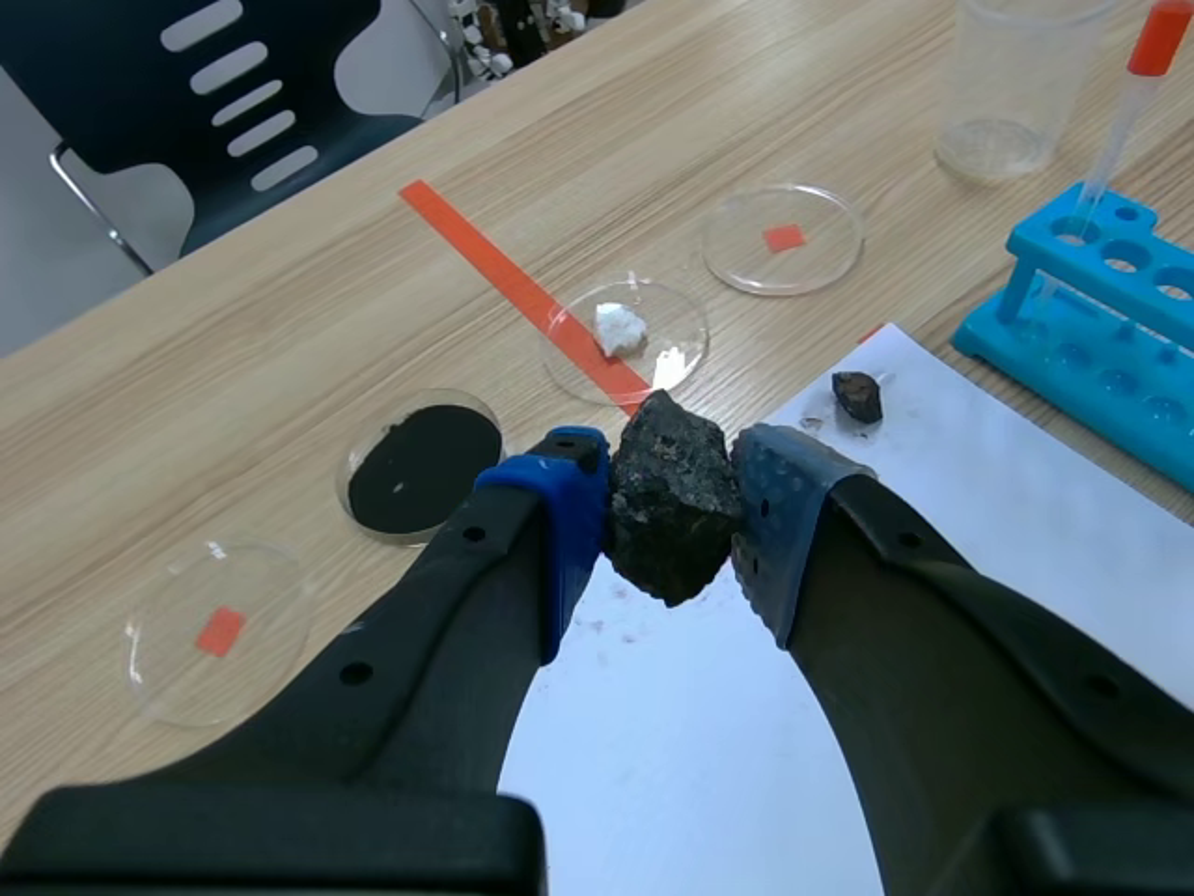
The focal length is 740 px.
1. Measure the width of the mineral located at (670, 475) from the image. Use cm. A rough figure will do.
Roughly 3 cm.
